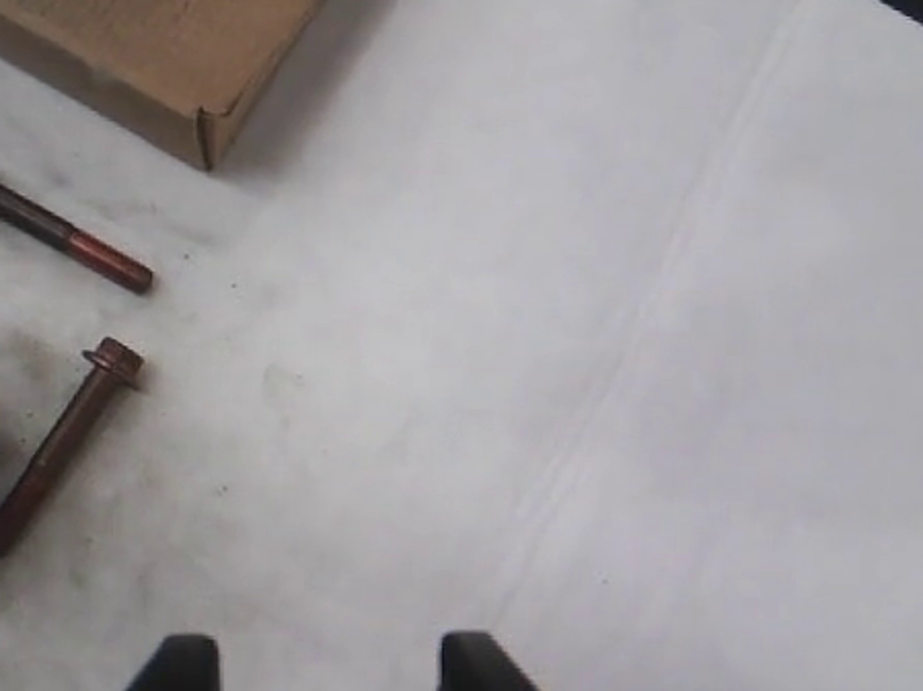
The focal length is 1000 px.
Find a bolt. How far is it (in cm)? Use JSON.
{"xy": [114, 362], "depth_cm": 30.6}
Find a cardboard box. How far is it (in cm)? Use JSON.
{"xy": [169, 54], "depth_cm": 34.2}
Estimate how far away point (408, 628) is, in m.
0.310
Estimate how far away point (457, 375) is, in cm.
32.8
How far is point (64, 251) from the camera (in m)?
0.321
